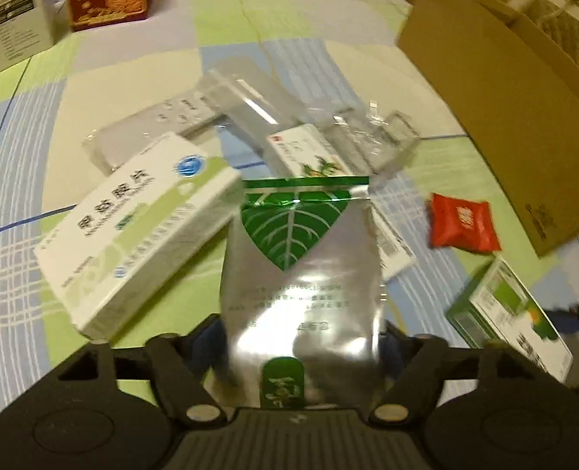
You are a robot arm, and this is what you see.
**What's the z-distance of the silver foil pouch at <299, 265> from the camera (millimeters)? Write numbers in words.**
One hundred forty-five millimetres.

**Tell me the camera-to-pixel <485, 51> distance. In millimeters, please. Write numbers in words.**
Two hundred forty-three millimetres.

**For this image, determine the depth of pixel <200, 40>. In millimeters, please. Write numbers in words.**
Two hundred ninety-seven millimetres.

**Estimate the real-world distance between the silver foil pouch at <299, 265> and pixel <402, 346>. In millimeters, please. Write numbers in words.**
Fifty-nine millimetres.

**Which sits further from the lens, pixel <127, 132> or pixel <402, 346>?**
Pixel <127, 132>.

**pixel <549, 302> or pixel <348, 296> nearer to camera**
Pixel <348, 296>.

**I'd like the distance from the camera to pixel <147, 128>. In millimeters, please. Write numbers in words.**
Two hundred seven millimetres.

